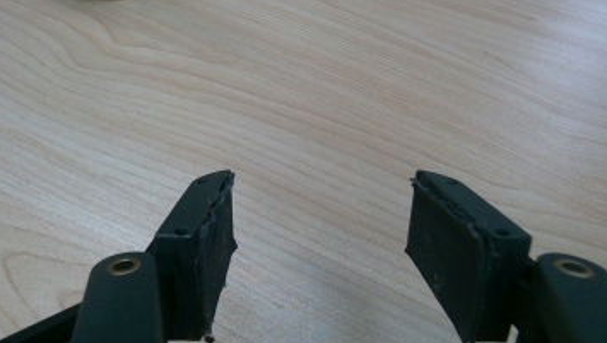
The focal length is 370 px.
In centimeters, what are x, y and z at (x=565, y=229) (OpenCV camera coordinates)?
(11.1, 2.5, 16.0)

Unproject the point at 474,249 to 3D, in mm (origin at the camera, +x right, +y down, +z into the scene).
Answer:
(34, 16, 75)

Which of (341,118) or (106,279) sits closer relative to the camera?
(106,279)

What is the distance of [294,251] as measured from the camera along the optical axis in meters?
0.143

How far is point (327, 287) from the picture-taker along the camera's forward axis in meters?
0.136

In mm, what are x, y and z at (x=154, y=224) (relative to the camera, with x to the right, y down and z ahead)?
(-59, 21, 144)

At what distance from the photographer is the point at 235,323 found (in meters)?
0.126

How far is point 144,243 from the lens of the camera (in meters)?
0.139

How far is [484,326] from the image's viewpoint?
0.249 feet

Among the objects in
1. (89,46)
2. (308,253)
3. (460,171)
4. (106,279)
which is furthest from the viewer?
(89,46)

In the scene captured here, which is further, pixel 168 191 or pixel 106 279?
pixel 168 191

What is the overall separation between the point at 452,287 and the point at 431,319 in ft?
0.185

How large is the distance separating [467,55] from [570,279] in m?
0.191

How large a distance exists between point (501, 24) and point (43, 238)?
0.929 ft

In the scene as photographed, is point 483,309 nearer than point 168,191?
Yes

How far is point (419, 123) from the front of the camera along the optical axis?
0.189m

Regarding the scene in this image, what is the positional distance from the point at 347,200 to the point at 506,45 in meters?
0.161

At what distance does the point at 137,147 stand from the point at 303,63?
0.099 m

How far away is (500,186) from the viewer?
0.170 metres

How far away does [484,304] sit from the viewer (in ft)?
0.245

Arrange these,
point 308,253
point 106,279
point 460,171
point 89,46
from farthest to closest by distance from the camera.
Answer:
point 89,46, point 460,171, point 308,253, point 106,279

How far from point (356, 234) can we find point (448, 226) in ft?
0.221

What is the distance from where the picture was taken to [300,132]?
0.585ft
